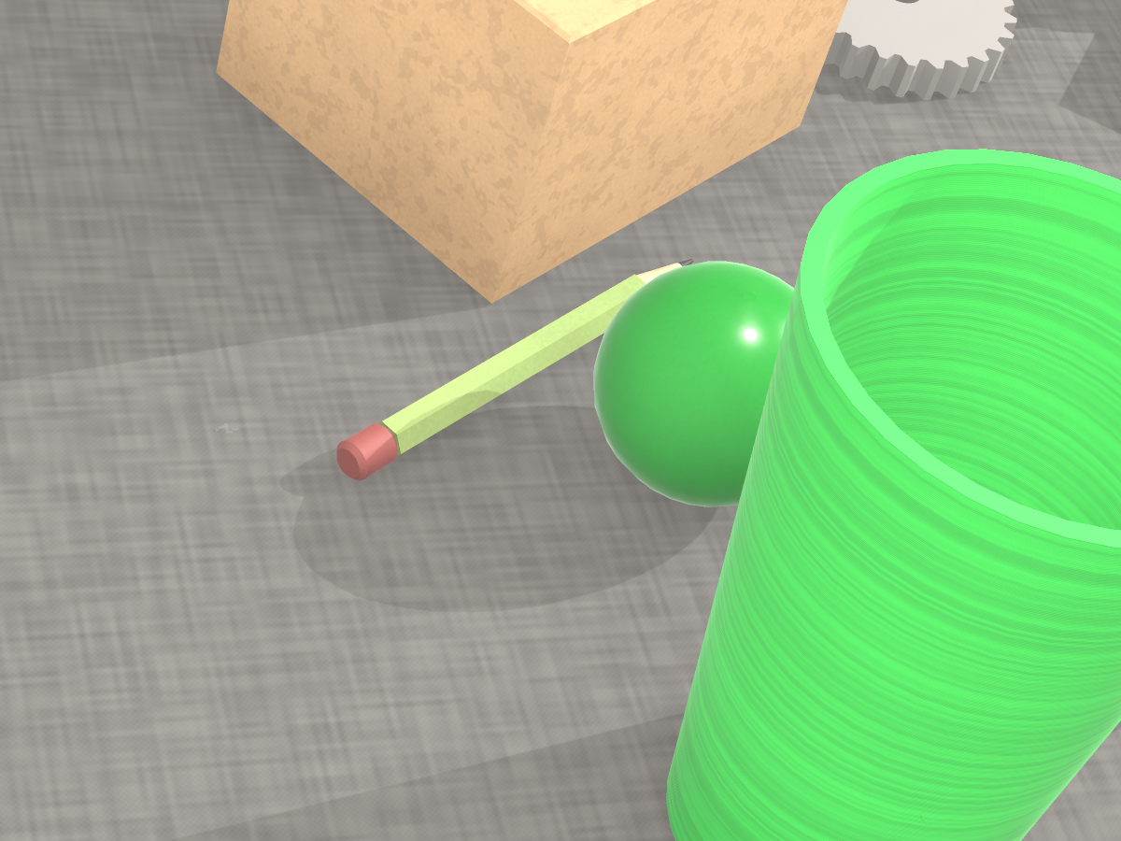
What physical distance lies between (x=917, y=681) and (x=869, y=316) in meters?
0.060

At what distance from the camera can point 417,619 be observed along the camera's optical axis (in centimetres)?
46.3

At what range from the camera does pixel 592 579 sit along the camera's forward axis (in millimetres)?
478

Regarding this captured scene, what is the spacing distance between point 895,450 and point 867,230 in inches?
1.99

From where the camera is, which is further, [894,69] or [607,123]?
[894,69]

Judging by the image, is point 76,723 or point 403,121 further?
point 403,121

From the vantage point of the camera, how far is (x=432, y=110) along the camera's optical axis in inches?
19.92

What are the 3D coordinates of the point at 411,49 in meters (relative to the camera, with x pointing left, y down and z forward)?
(0.027, -0.067, 0.503)

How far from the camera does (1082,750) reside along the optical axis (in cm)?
39.8

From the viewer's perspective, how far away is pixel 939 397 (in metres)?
0.426

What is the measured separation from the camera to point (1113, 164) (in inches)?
23.38

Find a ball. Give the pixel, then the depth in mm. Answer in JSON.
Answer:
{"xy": [691, 377], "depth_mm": 466}

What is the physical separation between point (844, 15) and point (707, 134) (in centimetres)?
6.7

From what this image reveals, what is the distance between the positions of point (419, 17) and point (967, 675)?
182mm

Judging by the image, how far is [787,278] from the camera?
54.4 centimetres

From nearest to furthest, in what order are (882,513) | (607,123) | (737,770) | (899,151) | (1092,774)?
(882,513)
(737,770)
(1092,774)
(607,123)
(899,151)

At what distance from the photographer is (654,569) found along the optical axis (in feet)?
1.583

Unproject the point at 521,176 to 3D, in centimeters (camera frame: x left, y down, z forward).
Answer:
(0.7, -4.4, 49.7)
